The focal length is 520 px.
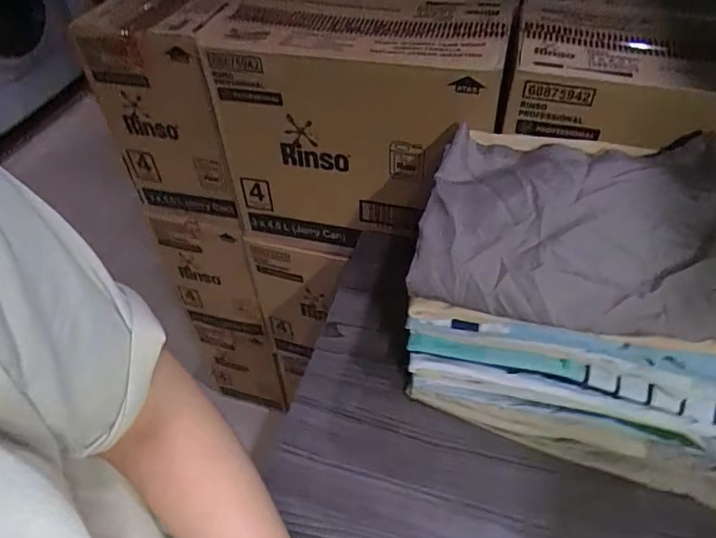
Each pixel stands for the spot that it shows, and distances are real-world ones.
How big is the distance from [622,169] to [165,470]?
19.09 inches

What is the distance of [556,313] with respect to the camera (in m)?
0.459

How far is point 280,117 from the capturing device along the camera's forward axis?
0.722m

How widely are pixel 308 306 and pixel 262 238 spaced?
171 mm

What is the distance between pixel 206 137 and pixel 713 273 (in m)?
0.665

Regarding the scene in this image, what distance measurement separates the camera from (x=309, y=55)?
0.647 meters

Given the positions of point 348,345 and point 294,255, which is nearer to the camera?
point 348,345

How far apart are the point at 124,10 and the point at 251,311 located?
609mm

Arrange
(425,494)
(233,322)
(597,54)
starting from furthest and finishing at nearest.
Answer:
(233,322) > (597,54) > (425,494)

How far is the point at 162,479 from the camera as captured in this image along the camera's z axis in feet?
1.124

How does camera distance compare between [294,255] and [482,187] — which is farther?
[294,255]

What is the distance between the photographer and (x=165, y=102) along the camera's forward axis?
30.00 inches

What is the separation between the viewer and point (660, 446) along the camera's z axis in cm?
52.3

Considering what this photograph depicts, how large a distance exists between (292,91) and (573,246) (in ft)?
1.342

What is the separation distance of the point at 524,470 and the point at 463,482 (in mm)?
67

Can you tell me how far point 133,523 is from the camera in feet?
1.092

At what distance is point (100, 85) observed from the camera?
78.7cm

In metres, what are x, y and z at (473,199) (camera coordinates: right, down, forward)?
(0.119, -0.072, 0.535)

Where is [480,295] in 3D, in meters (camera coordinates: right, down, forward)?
(0.111, 0.024, 0.474)

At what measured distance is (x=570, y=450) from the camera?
553mm

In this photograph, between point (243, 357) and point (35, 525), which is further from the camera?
point (243, 357)

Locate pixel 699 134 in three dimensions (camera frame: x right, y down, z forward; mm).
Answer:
(370, -145, 559)

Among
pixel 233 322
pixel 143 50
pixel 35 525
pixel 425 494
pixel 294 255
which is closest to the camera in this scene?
pixel 35 525
